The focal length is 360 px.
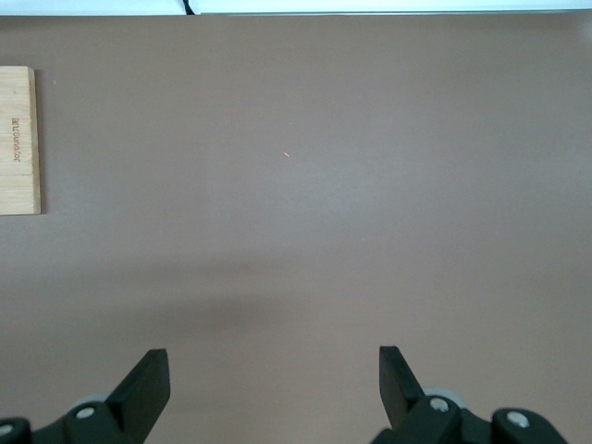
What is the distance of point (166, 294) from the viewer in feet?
1.965

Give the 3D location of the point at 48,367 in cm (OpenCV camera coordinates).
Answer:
(-41.6, 24.1, 59.1)

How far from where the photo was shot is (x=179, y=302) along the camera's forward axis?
1.969ft

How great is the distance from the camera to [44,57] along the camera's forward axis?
58.2 centimetres

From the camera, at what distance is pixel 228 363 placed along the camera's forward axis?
1.988ft

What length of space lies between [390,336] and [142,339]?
42.2cm

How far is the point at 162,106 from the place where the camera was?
593 millimetres

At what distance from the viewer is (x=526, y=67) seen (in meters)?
0.622

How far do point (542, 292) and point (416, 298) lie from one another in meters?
0.230

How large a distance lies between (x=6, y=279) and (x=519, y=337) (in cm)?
88.2

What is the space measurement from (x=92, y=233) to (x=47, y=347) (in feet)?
0.671

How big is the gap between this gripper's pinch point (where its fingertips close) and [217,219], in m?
0.460

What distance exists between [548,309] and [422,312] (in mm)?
231

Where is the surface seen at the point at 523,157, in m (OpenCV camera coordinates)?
(0.396, -0.116, 0.626)

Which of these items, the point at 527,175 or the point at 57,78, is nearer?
the point at 57,78

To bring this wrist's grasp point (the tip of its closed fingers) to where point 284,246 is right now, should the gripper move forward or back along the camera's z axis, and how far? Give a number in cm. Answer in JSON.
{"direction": "forward", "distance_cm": 44.4}

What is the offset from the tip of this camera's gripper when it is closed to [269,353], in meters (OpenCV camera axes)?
(-0.038, 0.162, 0.445)

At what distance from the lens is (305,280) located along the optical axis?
61.0cm

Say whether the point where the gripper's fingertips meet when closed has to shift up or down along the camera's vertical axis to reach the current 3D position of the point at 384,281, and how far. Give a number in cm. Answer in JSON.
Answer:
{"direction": "down", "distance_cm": 4.1}

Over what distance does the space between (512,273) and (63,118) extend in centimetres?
81.2

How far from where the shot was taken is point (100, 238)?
1.941 ft

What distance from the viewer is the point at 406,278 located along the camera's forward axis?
0.619m

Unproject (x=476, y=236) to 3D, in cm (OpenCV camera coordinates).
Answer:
(31.3, 2.3, 62.4)

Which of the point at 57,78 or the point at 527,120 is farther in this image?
the point at 527,120
